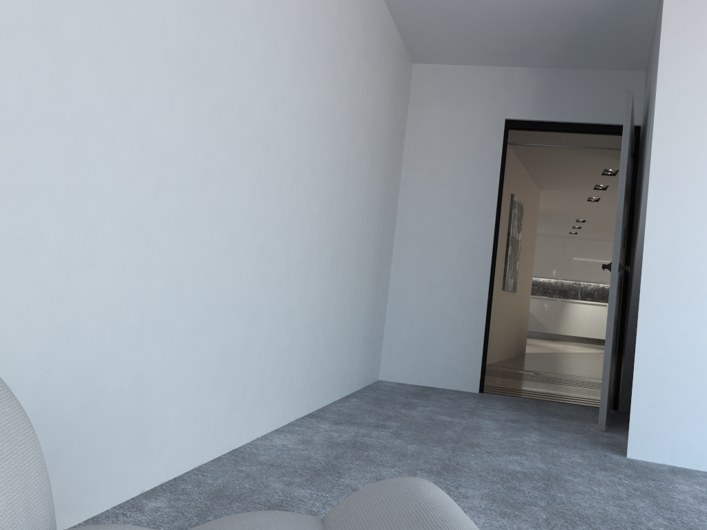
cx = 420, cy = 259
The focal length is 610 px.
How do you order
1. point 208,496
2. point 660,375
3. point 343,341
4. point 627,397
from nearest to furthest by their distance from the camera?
1. point 208,496
2. point 660,375
3. point 343,341
4. point 627,397

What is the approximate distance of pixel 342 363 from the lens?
145 inches

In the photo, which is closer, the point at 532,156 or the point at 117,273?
the point at 117,273

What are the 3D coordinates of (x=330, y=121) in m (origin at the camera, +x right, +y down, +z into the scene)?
(-0.45, -0.69, 3.07)

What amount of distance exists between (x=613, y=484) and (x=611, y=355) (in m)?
1.25

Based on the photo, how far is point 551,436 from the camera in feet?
10.6

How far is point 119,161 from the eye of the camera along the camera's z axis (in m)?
1.56

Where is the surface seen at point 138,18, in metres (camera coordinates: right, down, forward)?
(-0.73, -0.63, 1.58)

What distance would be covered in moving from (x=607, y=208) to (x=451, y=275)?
6.41m

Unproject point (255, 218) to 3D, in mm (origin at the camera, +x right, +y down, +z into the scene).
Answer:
(-638, -157, 2346)

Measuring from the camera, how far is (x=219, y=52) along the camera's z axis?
1987mm

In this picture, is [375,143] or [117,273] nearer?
[117,273]

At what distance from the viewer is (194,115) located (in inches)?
73.8

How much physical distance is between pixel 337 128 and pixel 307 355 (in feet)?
3.90

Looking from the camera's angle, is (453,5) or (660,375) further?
(453,5)

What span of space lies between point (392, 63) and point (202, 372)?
2.80 meters

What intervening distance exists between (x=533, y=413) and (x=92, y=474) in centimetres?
282

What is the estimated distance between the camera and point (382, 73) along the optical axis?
395 cm

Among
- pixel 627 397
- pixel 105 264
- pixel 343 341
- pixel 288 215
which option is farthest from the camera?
pixel 627 397

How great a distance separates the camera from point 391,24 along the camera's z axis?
4074 mm

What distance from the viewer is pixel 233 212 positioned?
2170 mm

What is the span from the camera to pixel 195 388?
2025 mm

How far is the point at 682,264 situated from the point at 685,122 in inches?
27.5
